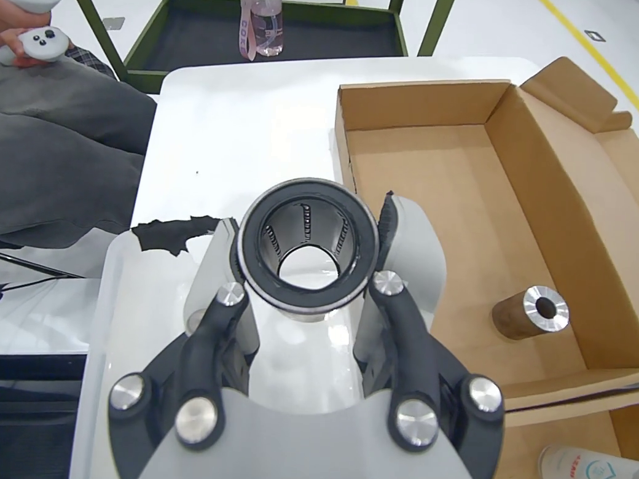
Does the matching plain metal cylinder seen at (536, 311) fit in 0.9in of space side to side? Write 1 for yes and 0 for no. 0
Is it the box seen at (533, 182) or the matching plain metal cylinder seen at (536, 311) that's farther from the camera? The box
